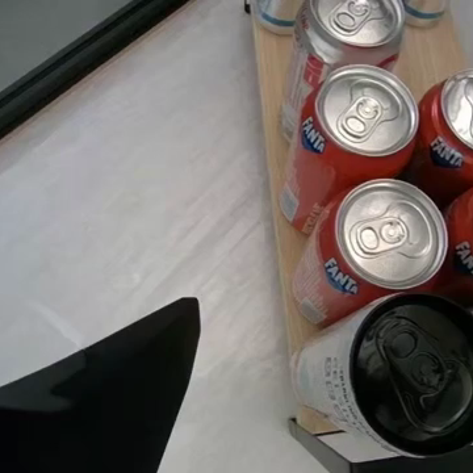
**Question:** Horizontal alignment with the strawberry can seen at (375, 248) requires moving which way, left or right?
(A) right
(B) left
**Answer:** (A) right

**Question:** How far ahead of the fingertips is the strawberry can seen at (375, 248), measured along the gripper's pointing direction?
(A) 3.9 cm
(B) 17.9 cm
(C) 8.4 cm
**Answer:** (C) 8.4 cm

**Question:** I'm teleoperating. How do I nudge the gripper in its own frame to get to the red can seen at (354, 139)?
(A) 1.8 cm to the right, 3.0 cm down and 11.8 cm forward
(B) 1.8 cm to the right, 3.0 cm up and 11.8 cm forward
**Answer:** (B) 1.8 cm to the right, 3.0 cm up and 11.8 cm forward

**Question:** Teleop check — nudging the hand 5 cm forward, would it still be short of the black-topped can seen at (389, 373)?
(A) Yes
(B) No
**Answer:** (B) No

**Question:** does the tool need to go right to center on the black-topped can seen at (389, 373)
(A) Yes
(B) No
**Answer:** (A) Yes

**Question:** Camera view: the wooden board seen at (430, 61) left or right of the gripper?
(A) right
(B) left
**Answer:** (A) right

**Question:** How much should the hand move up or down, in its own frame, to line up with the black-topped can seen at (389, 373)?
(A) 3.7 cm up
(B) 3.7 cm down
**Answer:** (B) 3.7 cm down

